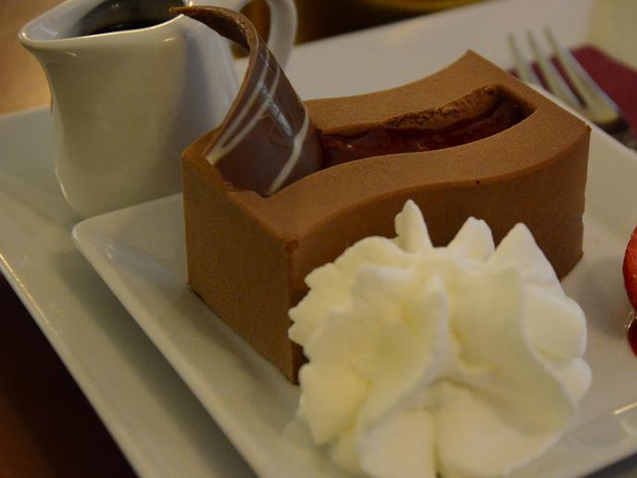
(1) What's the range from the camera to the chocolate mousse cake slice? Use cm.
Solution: 40.2 cm
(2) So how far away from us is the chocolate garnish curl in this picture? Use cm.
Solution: 39.9 cm
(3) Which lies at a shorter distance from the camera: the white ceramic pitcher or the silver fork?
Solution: The white ceramic pitcher
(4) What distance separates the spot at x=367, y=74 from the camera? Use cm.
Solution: 55.8 cm
